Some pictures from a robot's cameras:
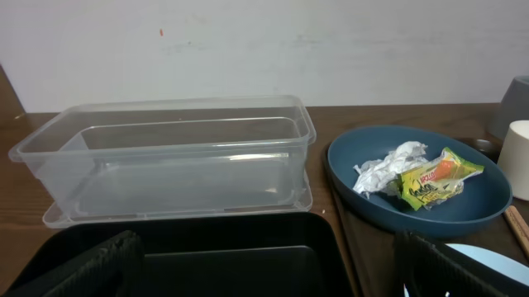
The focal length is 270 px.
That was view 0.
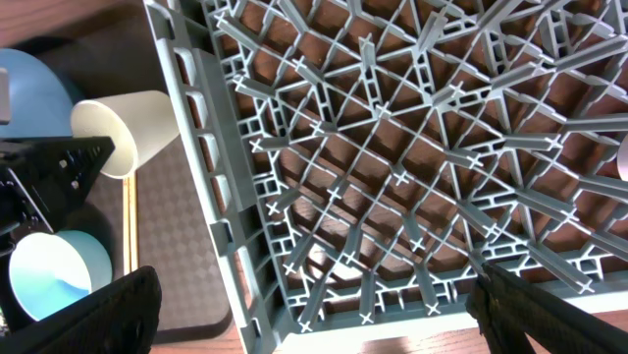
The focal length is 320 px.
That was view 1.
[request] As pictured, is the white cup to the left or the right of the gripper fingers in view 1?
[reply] left
